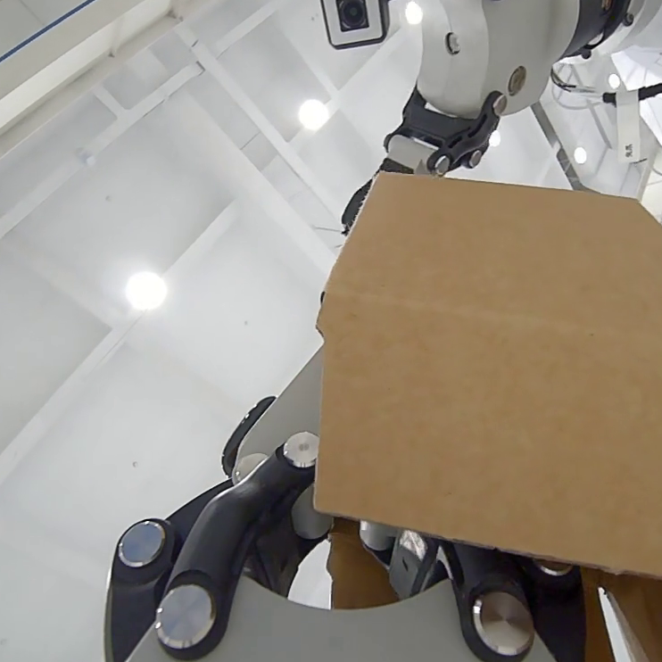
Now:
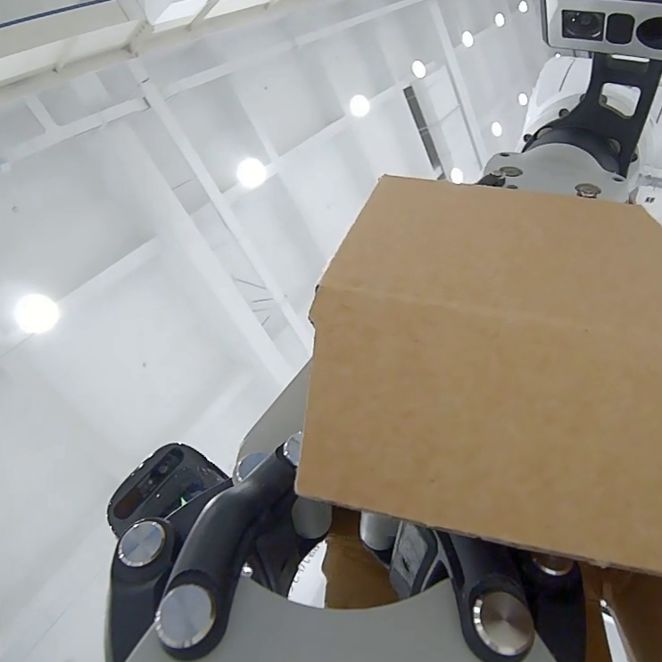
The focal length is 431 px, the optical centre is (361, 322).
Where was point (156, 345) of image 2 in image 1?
[255, 303]
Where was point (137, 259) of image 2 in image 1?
[223, 224]
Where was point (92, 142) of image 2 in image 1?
[160, 119]
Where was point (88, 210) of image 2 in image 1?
[171, 185]
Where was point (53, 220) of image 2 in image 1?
[144, 201]
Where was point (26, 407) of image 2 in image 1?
[157, 372]
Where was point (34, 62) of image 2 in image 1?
[91, 51]
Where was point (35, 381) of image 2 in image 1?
[160, 349]
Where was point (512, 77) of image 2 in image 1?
out of view
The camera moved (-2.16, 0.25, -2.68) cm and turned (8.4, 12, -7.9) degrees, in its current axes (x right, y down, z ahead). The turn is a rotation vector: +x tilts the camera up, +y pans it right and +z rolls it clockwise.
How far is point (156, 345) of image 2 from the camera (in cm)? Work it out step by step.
Same point in image 1: (255, 303)
Lens distortion: small
Without the rotation = (255, 303) rotated by (-8.4, -12, 7.9) degrees = (152, 345)
Parallax in x = 152 - 156 = -4 px, too small to triangulate
Depth ≈ 307.2 cm
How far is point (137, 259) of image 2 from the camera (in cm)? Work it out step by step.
Same point in image 1: (223, 224)
Lens distortion: small
Without the rotation = (223, 224) rotated by (-8.4, -12, 7.9) degrees = (132, 257)
Parallax in x = 132 - 137 = -5 px, too small to triangulate
Depth ≈ 297.9 cm
